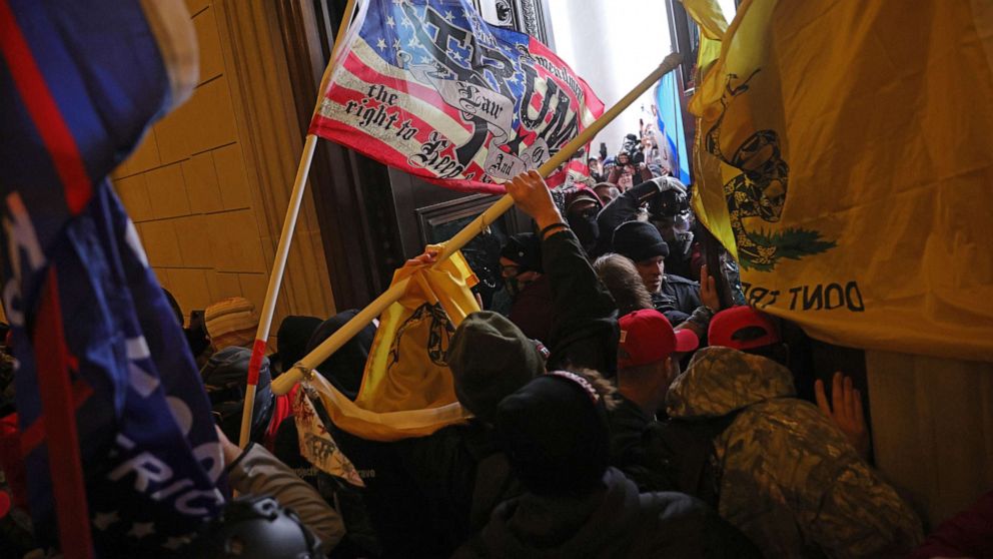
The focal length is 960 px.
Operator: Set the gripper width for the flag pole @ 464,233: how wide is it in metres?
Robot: 0.04 meters
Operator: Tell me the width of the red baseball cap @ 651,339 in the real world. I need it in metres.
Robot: 0.16 meters
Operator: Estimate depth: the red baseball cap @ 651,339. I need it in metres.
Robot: 2.92 meters
